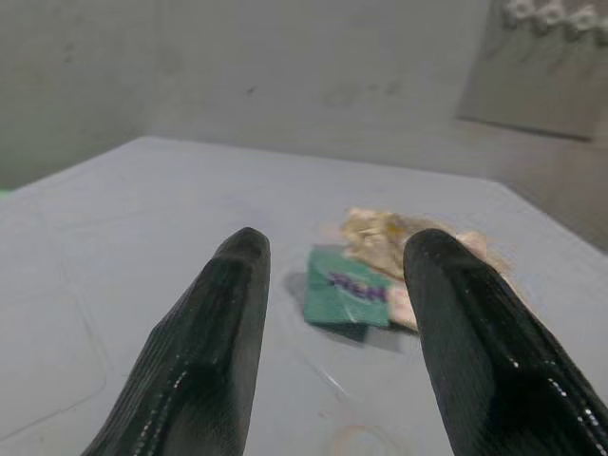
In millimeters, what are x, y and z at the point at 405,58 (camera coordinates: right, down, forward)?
(223, -363, 849)

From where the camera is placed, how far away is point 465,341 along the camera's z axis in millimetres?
68

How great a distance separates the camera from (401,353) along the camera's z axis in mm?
281

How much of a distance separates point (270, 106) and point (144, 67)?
296mm

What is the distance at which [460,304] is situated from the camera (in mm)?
70

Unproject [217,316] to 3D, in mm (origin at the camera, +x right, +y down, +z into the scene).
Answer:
(-15, 16, 64)

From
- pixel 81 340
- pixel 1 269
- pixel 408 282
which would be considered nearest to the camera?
pixel 408 282

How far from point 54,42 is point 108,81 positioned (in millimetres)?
135

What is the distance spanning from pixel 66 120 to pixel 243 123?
1.370 feet

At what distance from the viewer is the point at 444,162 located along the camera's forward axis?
91.4 cm

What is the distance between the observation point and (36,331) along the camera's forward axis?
0.25 meters

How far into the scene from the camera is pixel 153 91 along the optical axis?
0.88 m

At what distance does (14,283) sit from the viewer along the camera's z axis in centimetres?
29.6

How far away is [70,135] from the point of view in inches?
35.83

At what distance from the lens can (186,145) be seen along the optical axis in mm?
873

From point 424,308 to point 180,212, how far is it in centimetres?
41.9

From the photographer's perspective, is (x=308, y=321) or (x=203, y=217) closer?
(x=308, y=321)

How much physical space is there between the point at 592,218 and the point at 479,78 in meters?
0.46

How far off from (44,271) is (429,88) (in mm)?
814

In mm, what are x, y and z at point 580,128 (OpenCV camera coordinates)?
(631, -215, 876)

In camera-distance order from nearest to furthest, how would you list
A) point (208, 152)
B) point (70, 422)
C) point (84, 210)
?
point (70, 422), point (84, 210), point (208, 152)

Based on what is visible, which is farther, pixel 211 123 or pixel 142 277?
pixel 211 123
